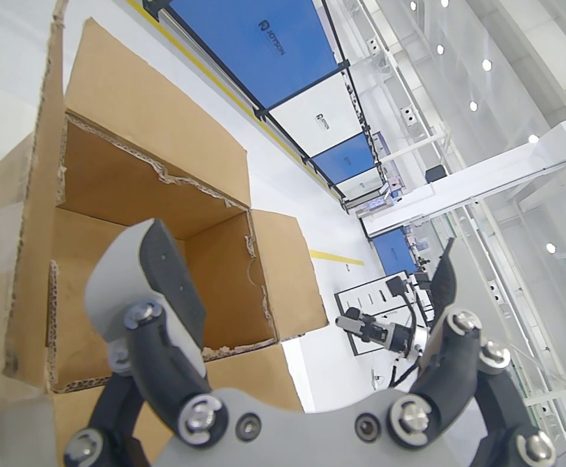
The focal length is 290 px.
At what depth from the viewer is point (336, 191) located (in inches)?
203.08

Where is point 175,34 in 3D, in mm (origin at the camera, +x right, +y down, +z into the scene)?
(-803, -1468, 2078)

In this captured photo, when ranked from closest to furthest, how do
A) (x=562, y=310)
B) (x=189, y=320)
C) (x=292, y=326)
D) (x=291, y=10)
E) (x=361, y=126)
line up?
(x=189, y=320)
(x=292, y=326)
(x=291, y=10)
(x=361, y=126)
(x=562, y=310)

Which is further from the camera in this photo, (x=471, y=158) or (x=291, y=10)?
(x=471, y=158)

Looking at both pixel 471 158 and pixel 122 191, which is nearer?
pixel 122 191

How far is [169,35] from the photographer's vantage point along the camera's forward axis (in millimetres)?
2013

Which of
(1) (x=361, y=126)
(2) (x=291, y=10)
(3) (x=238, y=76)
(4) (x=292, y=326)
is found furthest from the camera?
(1) (x=361, y=126)

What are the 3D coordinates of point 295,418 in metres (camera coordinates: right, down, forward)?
(0.003, 0.040, 0.061)

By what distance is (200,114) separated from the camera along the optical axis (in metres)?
0.44

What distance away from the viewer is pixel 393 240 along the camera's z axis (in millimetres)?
5996

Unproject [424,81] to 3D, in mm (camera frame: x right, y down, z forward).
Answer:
(3281, -3560, 6194)

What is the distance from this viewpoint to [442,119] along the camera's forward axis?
19.736 ft

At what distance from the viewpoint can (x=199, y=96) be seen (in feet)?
6.92

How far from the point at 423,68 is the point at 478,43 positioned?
4.291 ft

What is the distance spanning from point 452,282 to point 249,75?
2.90 m

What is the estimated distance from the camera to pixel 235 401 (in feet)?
0.22

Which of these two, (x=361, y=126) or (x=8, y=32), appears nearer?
(x=8, y=32)

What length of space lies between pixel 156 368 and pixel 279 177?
9.877 feet

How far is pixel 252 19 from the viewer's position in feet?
6.95

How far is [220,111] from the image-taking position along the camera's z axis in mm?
2324

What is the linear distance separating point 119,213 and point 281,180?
2.65 m

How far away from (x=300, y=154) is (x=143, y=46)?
2442 mm
